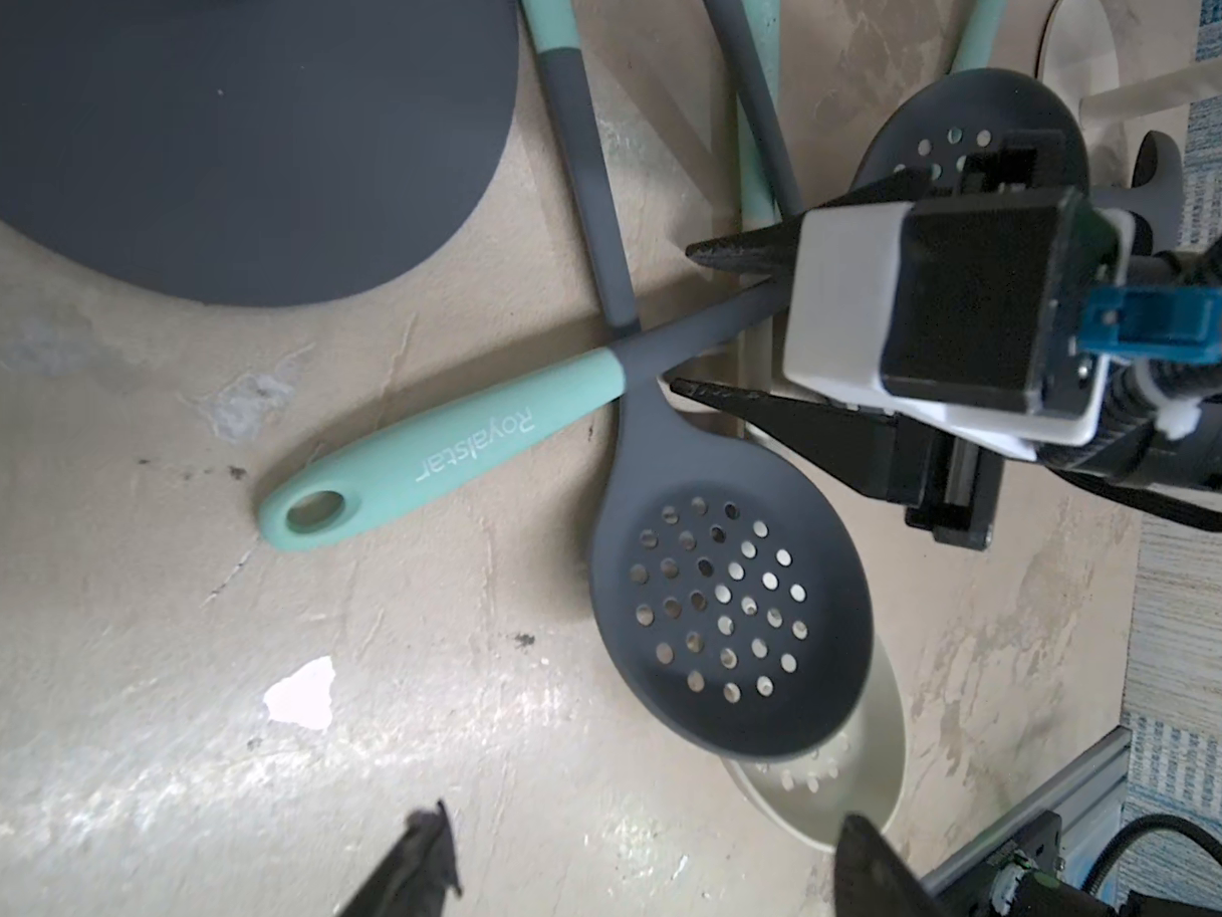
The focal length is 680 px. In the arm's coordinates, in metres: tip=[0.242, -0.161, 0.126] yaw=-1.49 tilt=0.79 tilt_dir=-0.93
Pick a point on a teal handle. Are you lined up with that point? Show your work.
Teal handle: at (432, 452)
Going straight down, the gripper lands at: (376, 638)
Error right in the picture ≈ 0.010 m
Error up in the picture ≈ 0.047 m
Picture right, in the arm's axes = (cos(yaw), sin(yaw)) = (cos(-1.49), sin(-1.49)) = (0.081, -0.997)
Picture up, in the arm's axes = (-sin(yaw), cos(yaw)) = (0.997, 0.081)
Move = error right · picture right + error up · picture up = 0.010 · (0.081, -0.997) + 0.047 · (0.997, 0.081) = (0.048, -0.006) m
Goal = tip + move = (0.242, -0.161) + (0.048, -0.006) = (0.290, -0.167) m
Length of the move = √(0.048² + (-0.006)²) = 0.048 m
Lined up (within 0.02 m)? 0.048 ≥ 0.02, so no
